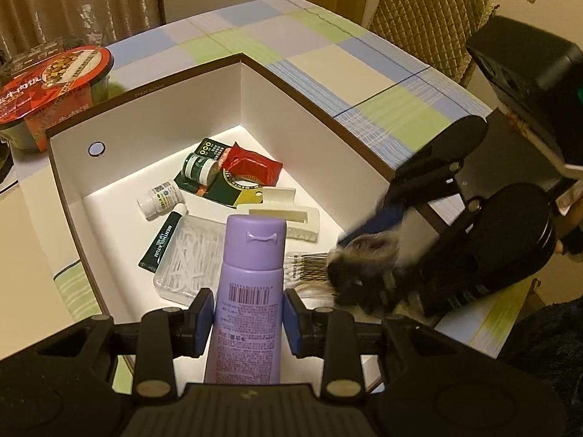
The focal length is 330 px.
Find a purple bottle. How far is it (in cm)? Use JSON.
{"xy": [245, 344], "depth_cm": 12.8}
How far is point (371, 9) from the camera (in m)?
1.020
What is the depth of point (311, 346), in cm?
10.1
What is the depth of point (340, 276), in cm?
20.1
